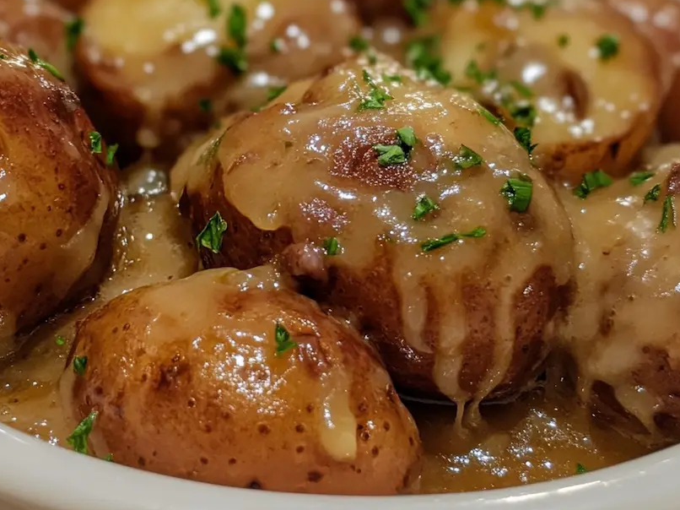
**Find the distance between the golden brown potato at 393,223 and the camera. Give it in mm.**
Looks like 218 mm.

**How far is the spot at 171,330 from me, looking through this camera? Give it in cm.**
It's 21 cm away.

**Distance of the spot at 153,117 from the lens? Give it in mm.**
The spot at 153,117 sits about 265 mm away.

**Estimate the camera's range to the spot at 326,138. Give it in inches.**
I'd say 9 in.

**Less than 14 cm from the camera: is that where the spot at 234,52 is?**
No

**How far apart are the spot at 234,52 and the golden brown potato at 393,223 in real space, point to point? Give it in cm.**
Straight line: 6 cm.

